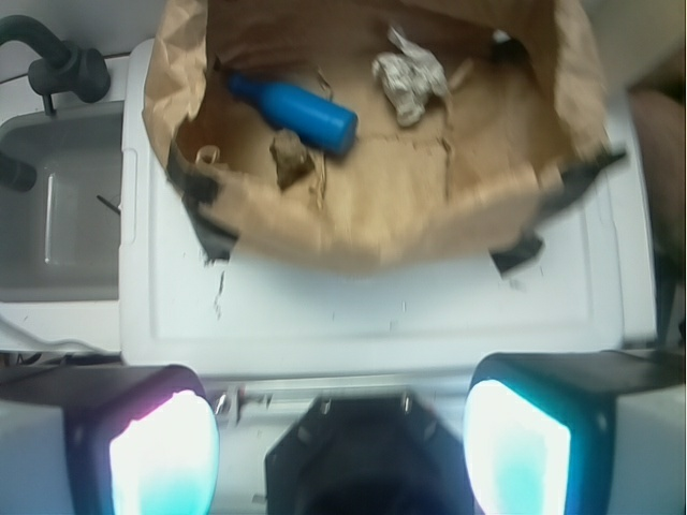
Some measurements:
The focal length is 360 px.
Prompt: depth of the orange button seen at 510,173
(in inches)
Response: No orange button in this image.

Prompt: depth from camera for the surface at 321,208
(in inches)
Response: About 11.0 inches.

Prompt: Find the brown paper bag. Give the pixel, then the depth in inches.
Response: 376,215, 11.0 inches

